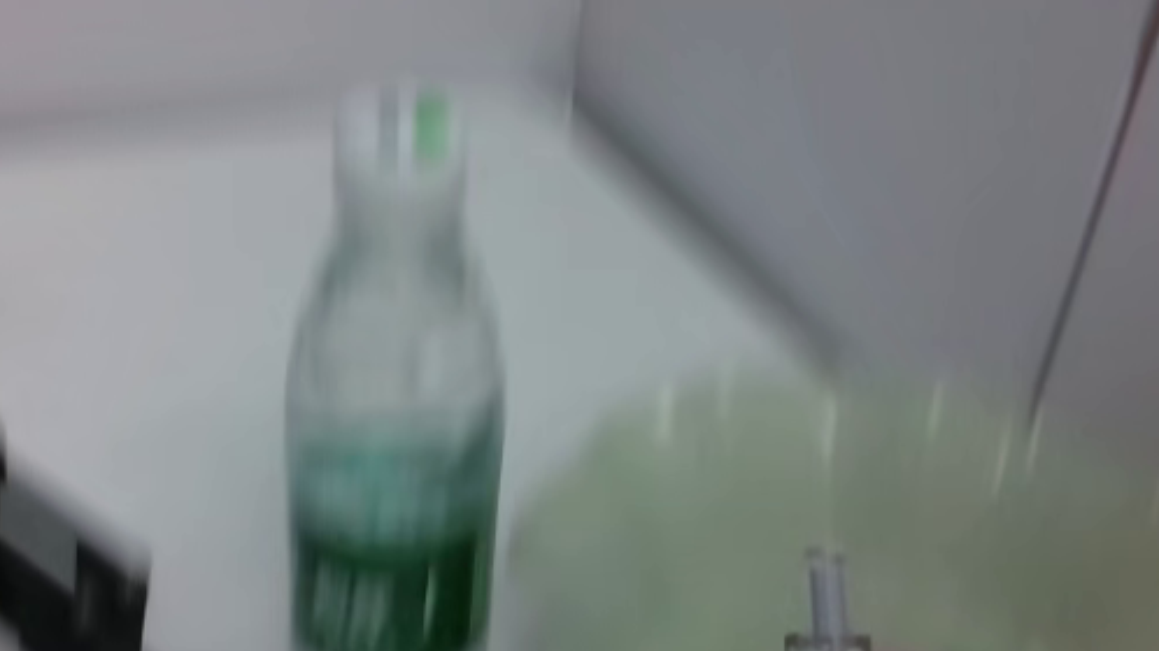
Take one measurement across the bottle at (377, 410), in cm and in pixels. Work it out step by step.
Actual span: about 5.7 cm
Endpoints: (287, 410), (503, 410)
Apparent span = 503 - 287 = 216 px
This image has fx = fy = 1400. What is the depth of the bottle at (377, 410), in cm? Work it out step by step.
Distance = focal length * actual span / apparent span = 1400 * 5.7 / 216 = 36.9 cm
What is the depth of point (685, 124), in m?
0.701
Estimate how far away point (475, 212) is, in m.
0.671
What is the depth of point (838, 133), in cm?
57.7
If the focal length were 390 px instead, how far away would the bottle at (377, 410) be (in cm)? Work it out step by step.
Distance = focal length * actual span / apparent span = 390 * 5.7 / 216 = 10.3 cm
